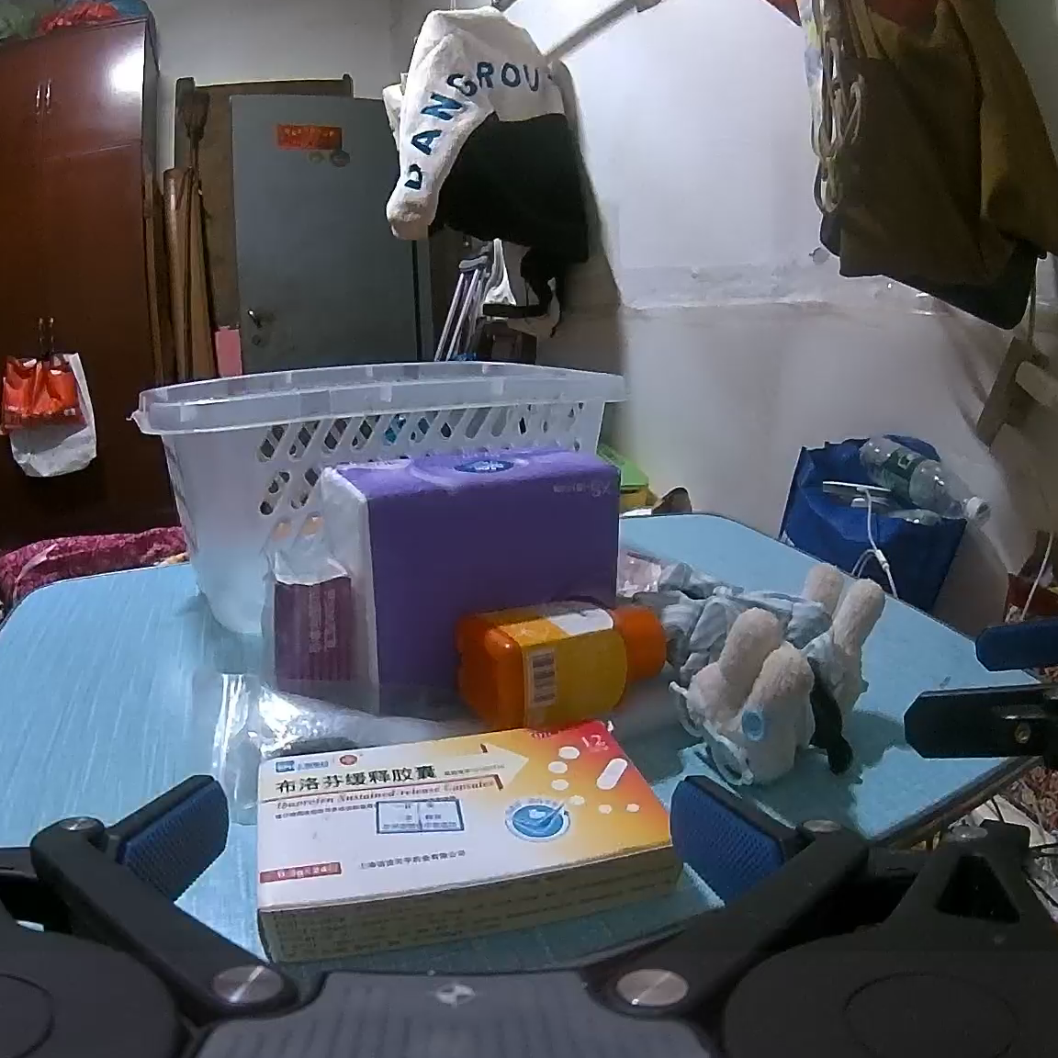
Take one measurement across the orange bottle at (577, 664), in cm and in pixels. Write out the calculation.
Actual span: about 8.5 cm
Edges: (459, 670), (665, 660)
Span in the image = sqrt((665 - 459)^2 + (670 - 660)^2) = 206 px
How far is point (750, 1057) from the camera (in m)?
0.05
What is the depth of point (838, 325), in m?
0.80
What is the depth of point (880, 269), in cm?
52.5
